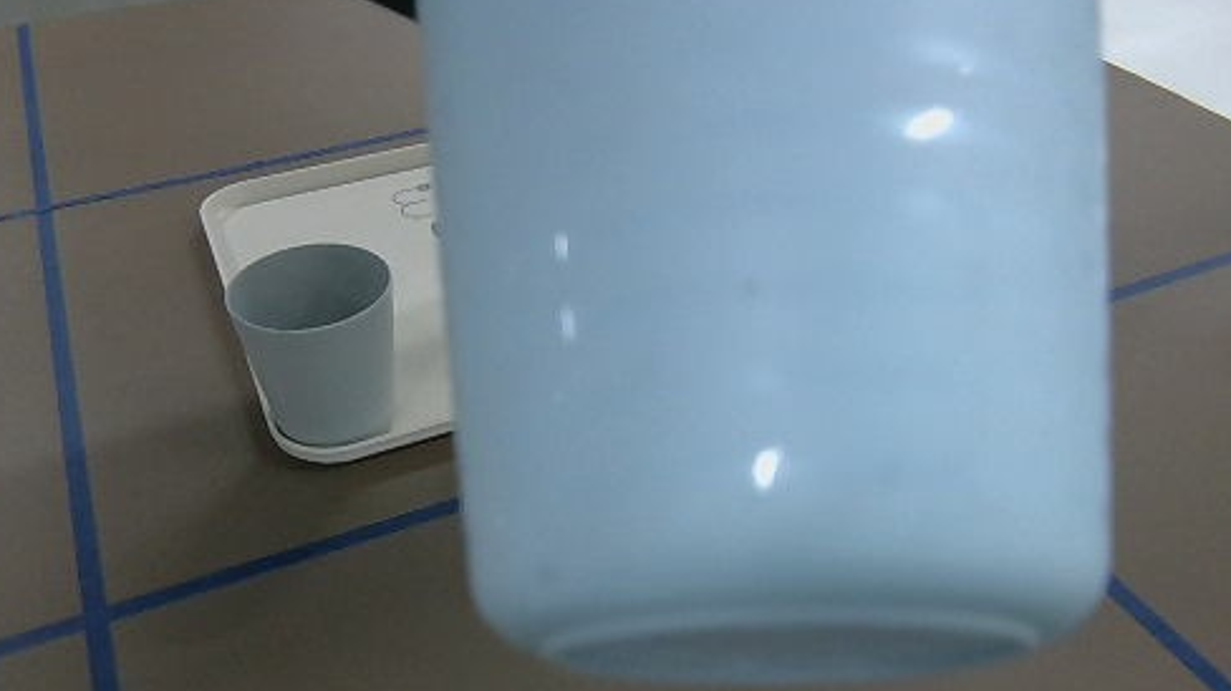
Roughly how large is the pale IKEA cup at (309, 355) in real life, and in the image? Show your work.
Actual size ≈ 9.7 cm
Edges: (309, 245), (309, 442)
Apparent size = 442 − 245 = 197 px
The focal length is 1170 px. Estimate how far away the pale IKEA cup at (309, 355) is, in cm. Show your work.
Distance from the camera = focal length × actual size / apparent size = 1170 × 9.7 / 197 = 57.6 cm
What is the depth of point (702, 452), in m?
0.107
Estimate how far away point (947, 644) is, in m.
0.121
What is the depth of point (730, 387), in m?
0.107
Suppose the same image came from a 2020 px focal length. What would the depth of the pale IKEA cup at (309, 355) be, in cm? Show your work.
Distance from the camera = focal length × actual size / apparent size = 2020 × 9.7 / 197 = 99.5 cm
